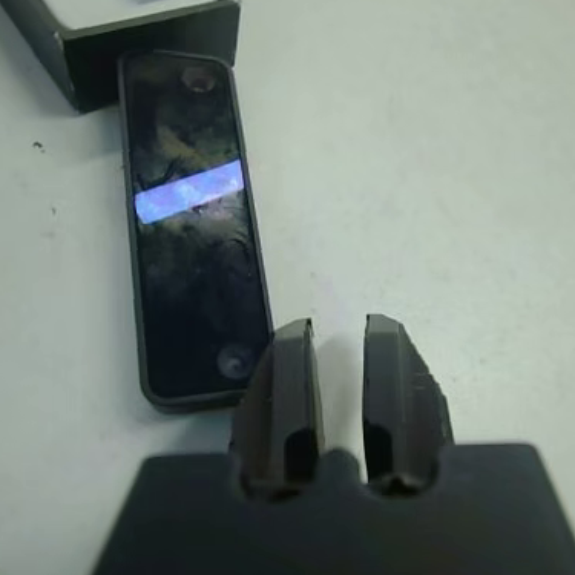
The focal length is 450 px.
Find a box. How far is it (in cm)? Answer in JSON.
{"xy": [85, 9], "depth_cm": 10.1}
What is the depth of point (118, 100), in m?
0.120
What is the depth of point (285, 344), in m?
0.095
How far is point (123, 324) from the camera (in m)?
0.105
